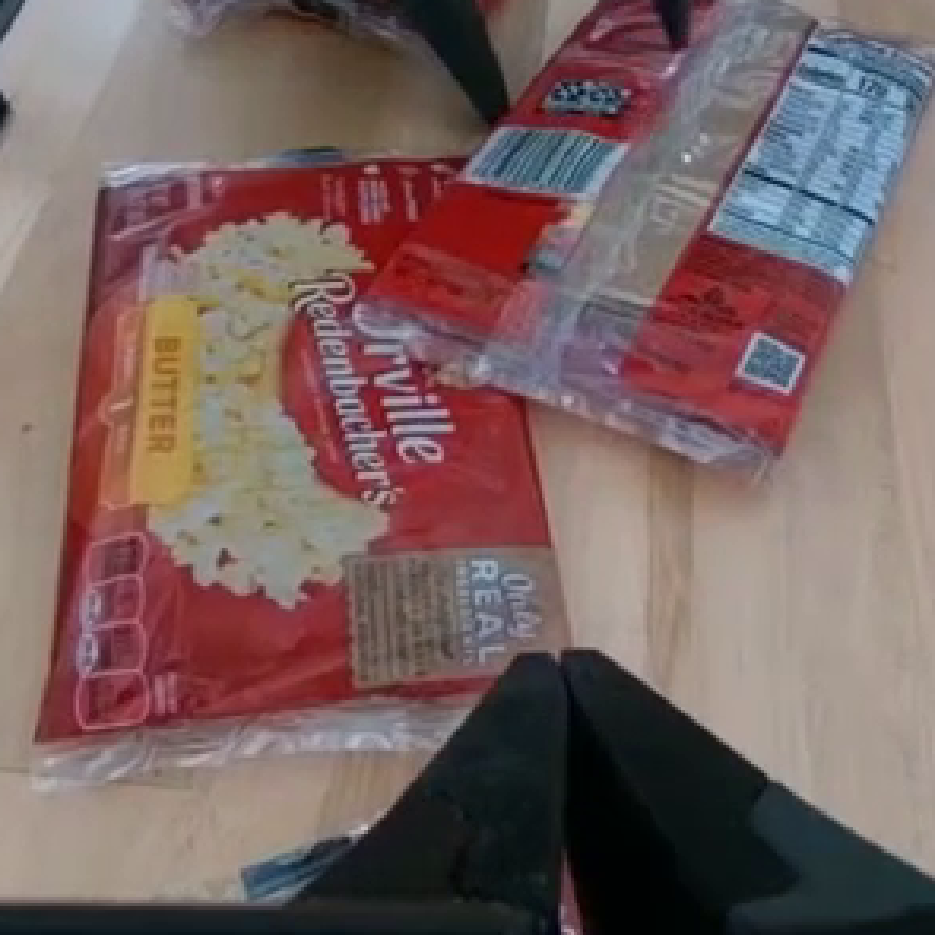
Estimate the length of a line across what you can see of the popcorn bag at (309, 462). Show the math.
Physical size: about 10.3 cm
Opposite edges: (69, 476), (531, 451)
Size in the image = sqrt((531 - 69)^2 + (476 - 451)^2) = 463 px
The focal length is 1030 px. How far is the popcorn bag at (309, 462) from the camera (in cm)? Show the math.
Depth = focal length * physical size / size in the image = 1030 * 10.3 / 463 = 22.9 cm
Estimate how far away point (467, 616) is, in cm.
20.7
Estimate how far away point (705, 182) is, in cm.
25.7
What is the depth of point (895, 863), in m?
0.062
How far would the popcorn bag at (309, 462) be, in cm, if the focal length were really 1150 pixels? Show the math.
Depth = focal length * physical size / size in the image = 1150 * 10.3 / 463 = 25.6 cm
